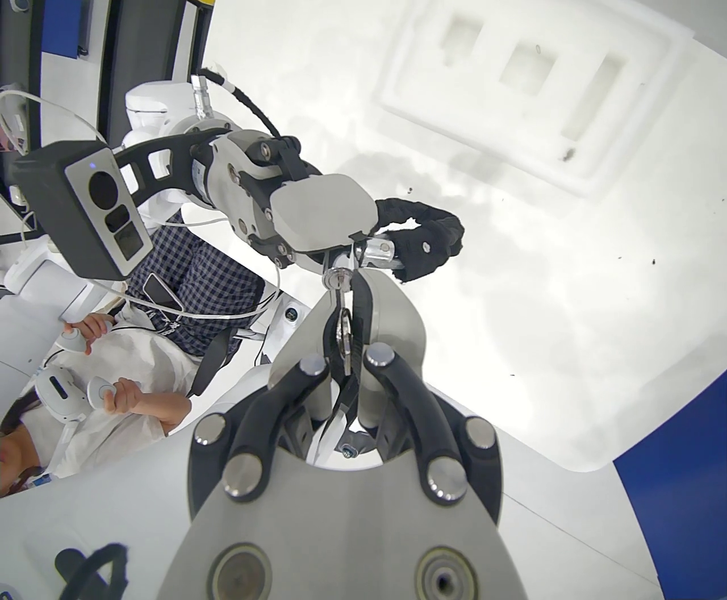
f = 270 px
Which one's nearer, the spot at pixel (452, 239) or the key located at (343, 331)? The key located at (343, 331), I think.
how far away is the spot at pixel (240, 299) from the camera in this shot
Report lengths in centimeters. 76.6 cm from the camera.
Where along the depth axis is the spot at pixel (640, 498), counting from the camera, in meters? I'd estimate 0.375 m.
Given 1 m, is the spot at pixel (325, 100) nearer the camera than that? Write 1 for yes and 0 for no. 1
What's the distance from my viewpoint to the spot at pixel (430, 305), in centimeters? Its depth is about 47.9 cm.
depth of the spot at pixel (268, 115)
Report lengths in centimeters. Approximately 48.4 cm.
